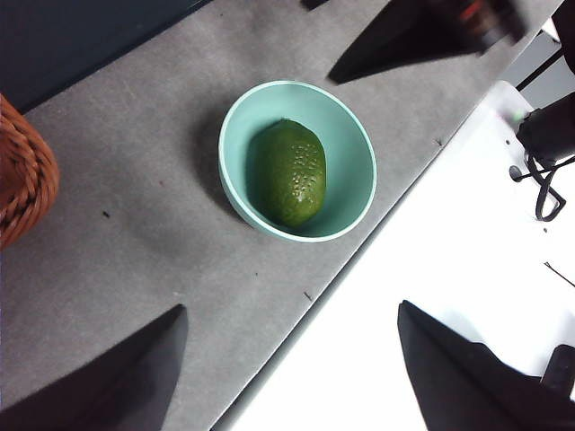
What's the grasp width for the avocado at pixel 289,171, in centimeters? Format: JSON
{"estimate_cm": 5.0}
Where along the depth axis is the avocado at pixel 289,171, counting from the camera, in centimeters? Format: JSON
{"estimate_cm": 28.3}
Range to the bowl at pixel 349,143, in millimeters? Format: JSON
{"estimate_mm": 324}
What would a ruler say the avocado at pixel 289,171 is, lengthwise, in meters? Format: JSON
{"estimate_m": 0.081}
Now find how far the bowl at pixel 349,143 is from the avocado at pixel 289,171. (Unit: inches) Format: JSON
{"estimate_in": 2.7}
